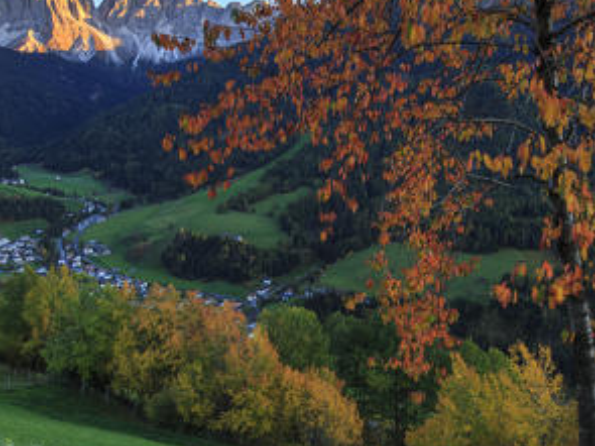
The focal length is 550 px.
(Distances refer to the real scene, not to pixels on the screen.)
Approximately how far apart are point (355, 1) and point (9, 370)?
6949cm

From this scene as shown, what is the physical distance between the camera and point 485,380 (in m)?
41.6

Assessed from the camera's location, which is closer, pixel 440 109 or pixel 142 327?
pixel 440 109

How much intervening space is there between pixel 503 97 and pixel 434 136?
128 cm

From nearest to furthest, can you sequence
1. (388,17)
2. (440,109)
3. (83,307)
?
(388,17) < (440,109) < (83,307)

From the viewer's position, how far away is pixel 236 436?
45404 millimetres

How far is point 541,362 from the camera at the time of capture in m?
38.3

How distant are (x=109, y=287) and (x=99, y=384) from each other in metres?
10.1

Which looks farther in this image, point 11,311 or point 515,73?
point 11,311

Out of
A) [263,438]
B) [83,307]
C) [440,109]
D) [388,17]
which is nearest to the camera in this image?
[388,17]

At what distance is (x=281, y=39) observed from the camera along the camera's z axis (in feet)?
23.7

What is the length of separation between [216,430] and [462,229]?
42.8 m

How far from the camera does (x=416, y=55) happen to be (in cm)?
772

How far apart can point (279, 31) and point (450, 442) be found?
37302 millimetres

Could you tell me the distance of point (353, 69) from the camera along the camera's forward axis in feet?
24.6

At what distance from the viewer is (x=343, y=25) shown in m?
7.41

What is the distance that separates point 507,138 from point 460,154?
77 centimetres

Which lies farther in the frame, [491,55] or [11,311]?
[11,311]

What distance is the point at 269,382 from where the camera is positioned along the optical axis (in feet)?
145

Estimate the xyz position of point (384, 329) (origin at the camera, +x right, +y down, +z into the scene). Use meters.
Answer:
(9.46, 11.45, 59.01)

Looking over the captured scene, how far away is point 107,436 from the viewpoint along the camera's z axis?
33293mm

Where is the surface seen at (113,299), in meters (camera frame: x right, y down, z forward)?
(-17.76, 7.46, 55.21)

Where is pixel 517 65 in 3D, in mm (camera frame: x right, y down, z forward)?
(3047, -2175, 7493)
